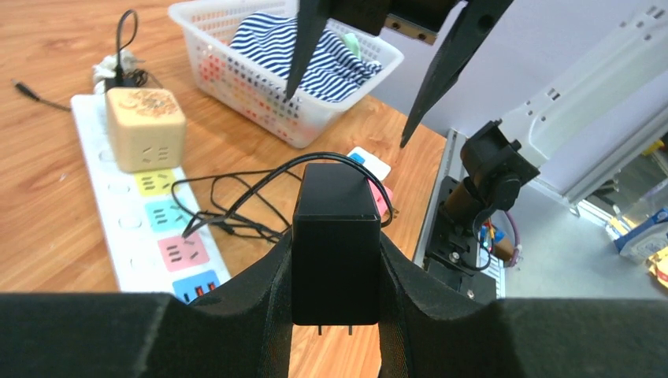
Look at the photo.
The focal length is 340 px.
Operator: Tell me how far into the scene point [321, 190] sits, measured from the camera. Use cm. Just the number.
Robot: 13.4
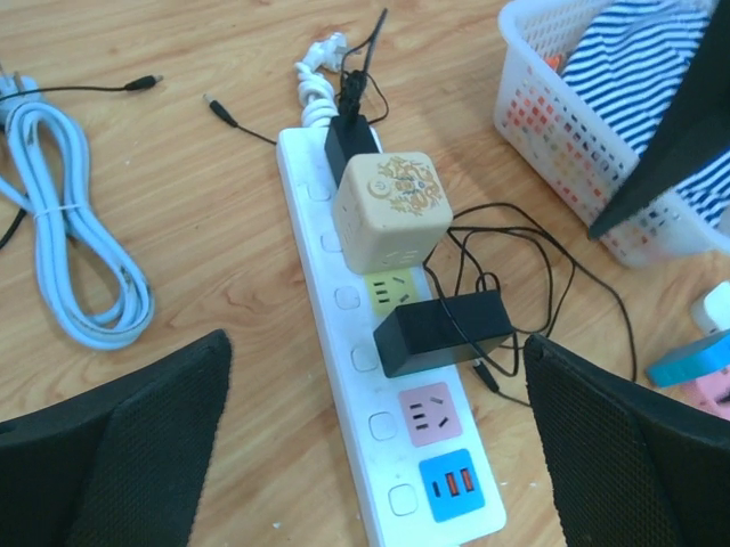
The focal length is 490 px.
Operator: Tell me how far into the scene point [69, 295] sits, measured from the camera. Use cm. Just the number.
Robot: 28.6
